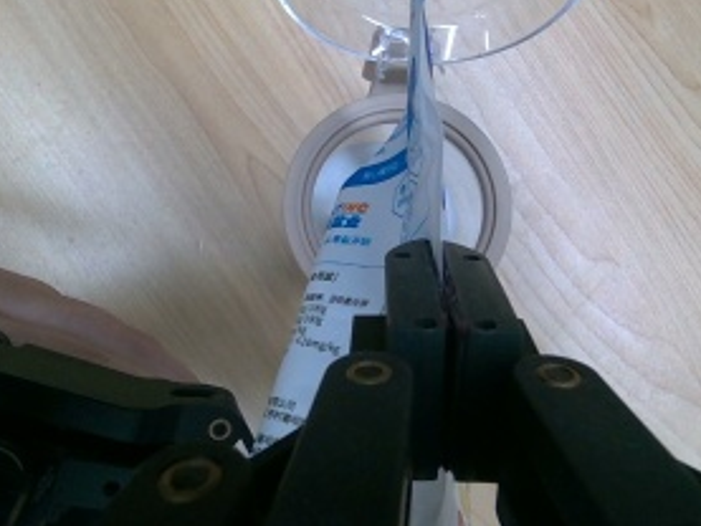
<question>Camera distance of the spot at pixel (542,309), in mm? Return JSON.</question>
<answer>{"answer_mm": 282}</answer>
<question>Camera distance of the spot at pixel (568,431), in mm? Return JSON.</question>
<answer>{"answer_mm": 62}</answer>
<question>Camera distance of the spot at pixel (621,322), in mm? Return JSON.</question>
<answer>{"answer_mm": 284}</answer>
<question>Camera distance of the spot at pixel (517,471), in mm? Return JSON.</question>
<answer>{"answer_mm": 74}</answer>
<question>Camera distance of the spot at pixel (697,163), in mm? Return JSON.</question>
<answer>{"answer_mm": 287}</answer>
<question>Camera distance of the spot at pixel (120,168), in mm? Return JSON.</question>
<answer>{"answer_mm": 273}</answer>
